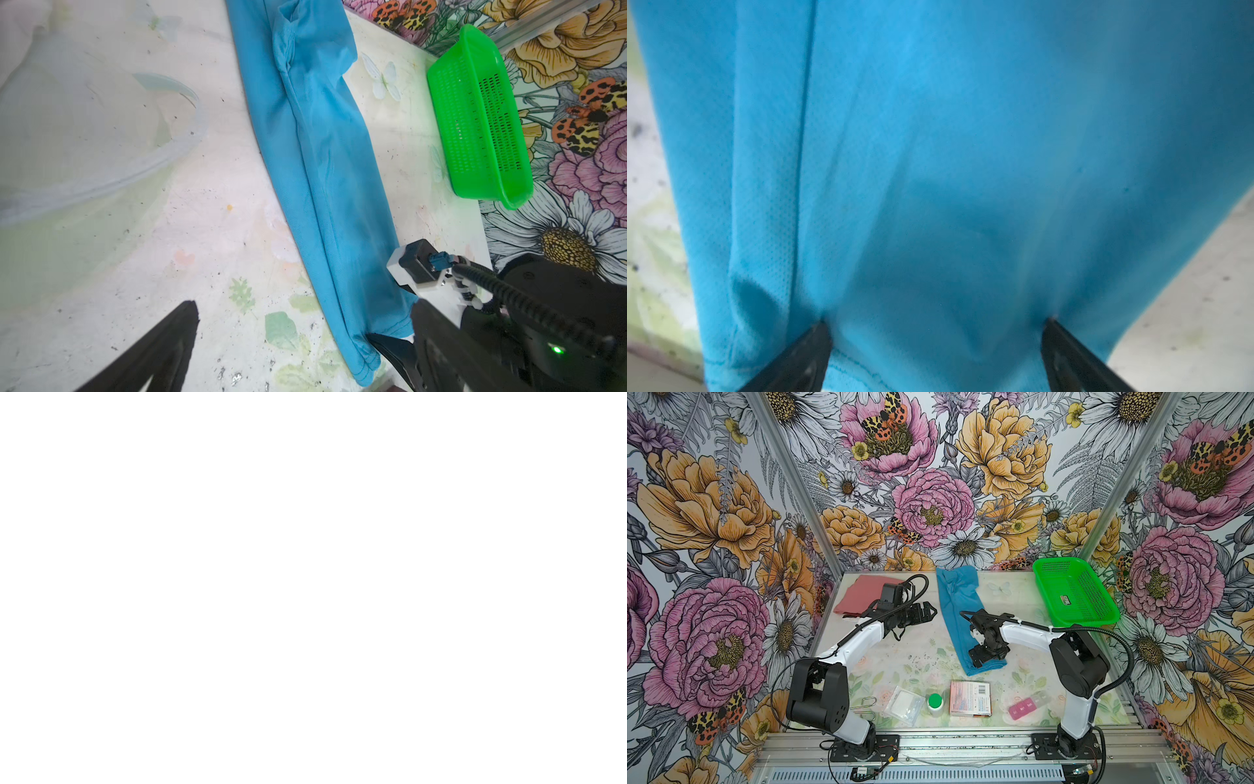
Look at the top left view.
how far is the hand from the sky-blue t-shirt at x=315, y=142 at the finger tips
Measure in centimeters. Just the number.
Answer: 22.2
